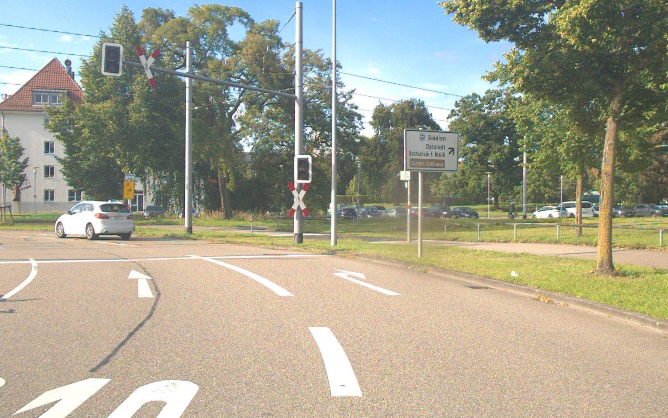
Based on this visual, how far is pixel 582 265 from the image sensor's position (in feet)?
54.9

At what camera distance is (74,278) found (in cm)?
1372

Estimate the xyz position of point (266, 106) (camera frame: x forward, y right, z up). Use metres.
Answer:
(50.31, -4.87, 7.05)

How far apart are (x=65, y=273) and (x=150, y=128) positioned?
2166cm

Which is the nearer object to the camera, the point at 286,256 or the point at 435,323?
the point at 435,323

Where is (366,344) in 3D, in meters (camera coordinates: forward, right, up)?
(7.58, 0.35, -1.40)

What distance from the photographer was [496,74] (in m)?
16.8

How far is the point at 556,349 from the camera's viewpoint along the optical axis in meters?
7.42

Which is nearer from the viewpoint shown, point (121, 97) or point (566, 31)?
point (566, 31)

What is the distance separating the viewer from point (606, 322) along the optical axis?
9263 mm

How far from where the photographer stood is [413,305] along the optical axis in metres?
10.7

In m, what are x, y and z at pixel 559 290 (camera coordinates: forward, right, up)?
(11.82, 3.85, -1.32)

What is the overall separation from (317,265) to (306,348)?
10067 mm

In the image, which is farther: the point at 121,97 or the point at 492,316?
the point at 121,97

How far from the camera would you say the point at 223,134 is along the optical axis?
4430 cm

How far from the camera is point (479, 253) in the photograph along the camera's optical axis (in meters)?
20.6

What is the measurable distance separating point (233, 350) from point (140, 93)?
1169 inches

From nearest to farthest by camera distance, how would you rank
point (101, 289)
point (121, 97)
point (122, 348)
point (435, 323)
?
point (122, 348) < point (435, 323) < point (101, 289) < point (121, 97)

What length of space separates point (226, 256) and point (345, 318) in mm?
11363

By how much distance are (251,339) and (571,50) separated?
35.2 feet

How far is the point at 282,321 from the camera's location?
29.3 ft

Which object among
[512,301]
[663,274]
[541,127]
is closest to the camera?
[512,301]

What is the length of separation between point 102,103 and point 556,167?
77.2ft
